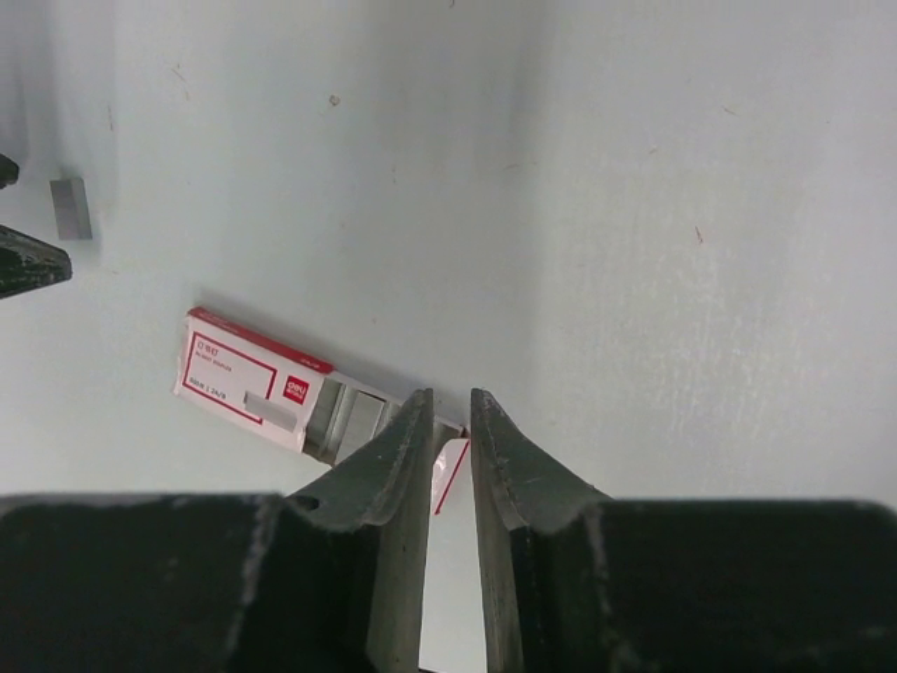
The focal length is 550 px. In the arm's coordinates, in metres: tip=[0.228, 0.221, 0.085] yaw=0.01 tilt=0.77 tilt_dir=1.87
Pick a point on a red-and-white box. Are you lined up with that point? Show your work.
Red-and-white box: at (241, 375)
Where the gripper would land if it went straight down: (498, 357)
Error right in the picture ≈ -0.106 m
Error up in the picture ≈ -0.010 m
Picture right, in the arm's axes = (cos(yaw), sin(yaw)) = (cos(0.01), sin(0.01)) = (1.000, 0.010)
Picture up, in the arm's axes = (-sin(yaw), cos(yaw)) = (-0.010, 1.000)
Move = error right · picture right + error up · picture up = -0.106 · (1.000, 0.010) + (-0.010) · (-0.010, 1.000) = (-0.106, -0.011) m
New position = tip + move = (0.228, 0.221) + (-0.106, -0.011) = (0.122, 0.210) m
Distance to move = √((-0.106)² + (-0.011)²) = 0.107 m
Lined up (within 0.02 m)? 0.107 ≥ 0.02, so no
